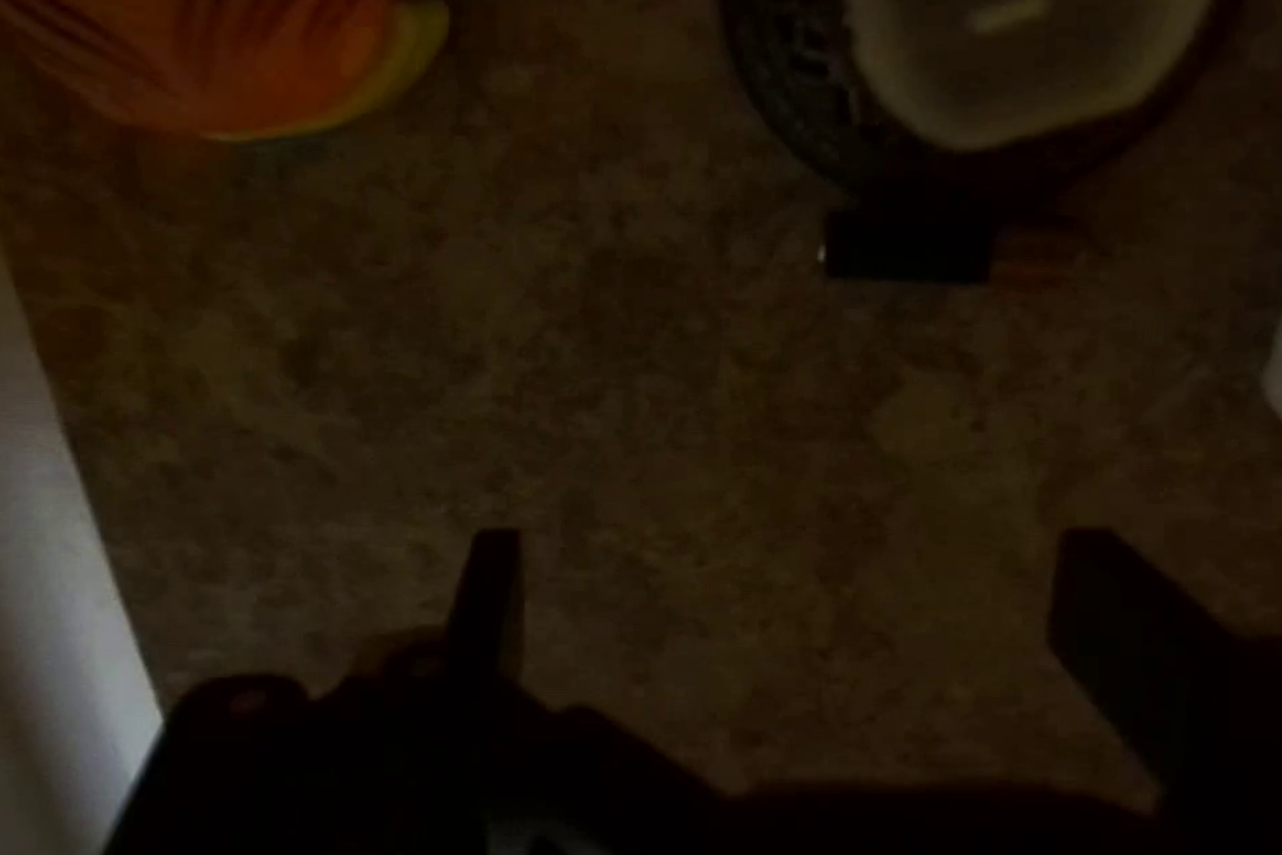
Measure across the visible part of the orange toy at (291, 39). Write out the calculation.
True size: about 7.8 cm
Opposite edges: (19, 39), (443, 39)
Size in pixels = 443 - 19 = 424 px
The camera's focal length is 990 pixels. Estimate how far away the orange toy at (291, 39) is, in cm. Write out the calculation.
Distance = focal length * true size / size in pixels = 990 * 7.8 / 424 = 18.2 cm
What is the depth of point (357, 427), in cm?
26.6
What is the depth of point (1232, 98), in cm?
18.1
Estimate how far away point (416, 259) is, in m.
0.240
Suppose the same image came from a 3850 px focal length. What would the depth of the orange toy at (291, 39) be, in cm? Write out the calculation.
Distance = focal length * true size / size in pixels = 3850 * 7.8 / 424 = 70.8 cm
